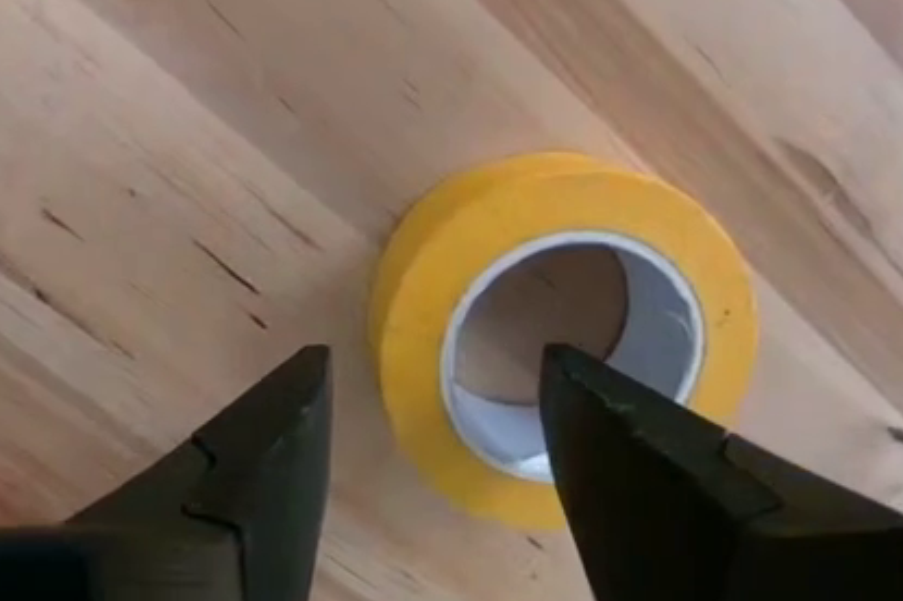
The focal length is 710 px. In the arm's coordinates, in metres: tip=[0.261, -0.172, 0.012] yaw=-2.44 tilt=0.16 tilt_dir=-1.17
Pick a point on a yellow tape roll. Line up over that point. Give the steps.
Yellow tape roll: pixel (536, 203)
Spot straight below the gripper: (439, 352)
Error right in the picture: about 0.015 m
Error up in the picture: about 0.025 m
Picture right, in the arm's axes = (cos(yaw), sin(yaw)) = (cos(-2.44), sin(-2.44)) = (-0.764, -0.645)
Picture up, in the arm's axes = (-sin(yaw), cos(yaw)) = (0.645, -0.764)
Move = error right * picture right + error up * picture up = 0.015 * (-0.764, -0.645) + 0.025 * (0.645, -0.764) = (0.005, -0.029) m
Target = tip + move = (0.261, -0.172) + (0.005, -0.029) = (0.266, -0.201) m
Distance to move = sqrt(0.005^2 + (-0.029)^2) = 0.029 m
Already lined up (within 0.02 m)? 0.029 >= 0.02, so no
